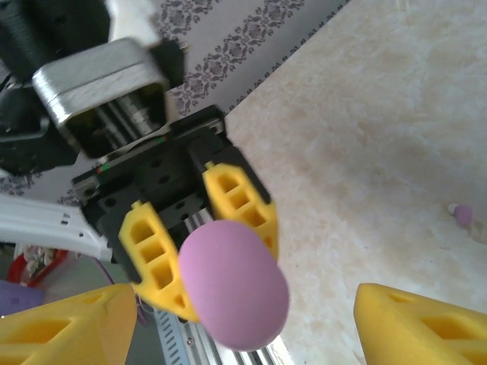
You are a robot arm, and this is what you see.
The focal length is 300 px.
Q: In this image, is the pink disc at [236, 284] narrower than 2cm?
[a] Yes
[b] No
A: b
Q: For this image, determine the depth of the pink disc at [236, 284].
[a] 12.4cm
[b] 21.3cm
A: a
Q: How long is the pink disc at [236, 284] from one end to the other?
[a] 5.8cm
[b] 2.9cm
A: a
